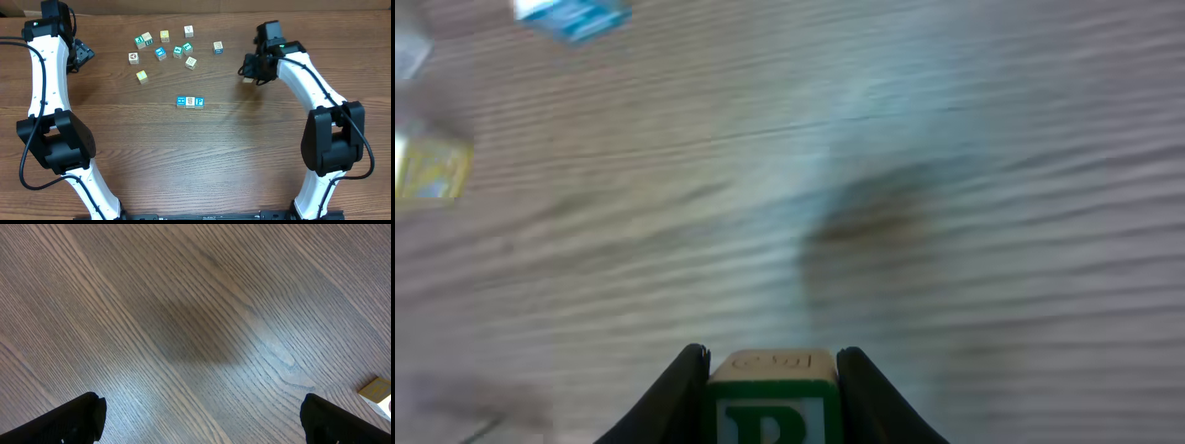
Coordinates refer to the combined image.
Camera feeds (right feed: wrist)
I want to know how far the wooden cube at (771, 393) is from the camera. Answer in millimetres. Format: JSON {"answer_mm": 75}
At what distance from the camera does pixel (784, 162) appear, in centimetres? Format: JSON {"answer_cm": 16.7}
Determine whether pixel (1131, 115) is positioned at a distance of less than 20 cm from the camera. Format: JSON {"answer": true}
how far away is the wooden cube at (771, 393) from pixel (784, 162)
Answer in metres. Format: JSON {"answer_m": 0.107}
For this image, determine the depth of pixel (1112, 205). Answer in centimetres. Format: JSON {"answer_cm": 14.2}
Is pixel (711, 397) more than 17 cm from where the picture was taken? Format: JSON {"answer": false}
